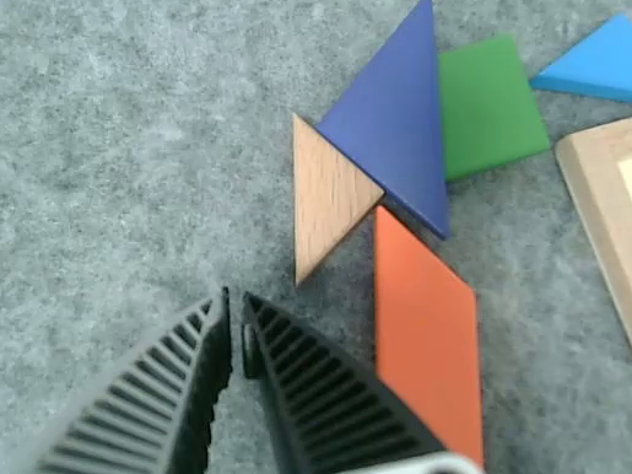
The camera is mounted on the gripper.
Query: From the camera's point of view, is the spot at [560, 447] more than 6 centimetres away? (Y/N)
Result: Y
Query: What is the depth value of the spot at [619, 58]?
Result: 15.8 centimetres
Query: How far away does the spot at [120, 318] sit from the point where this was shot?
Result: 13.5 centimetres
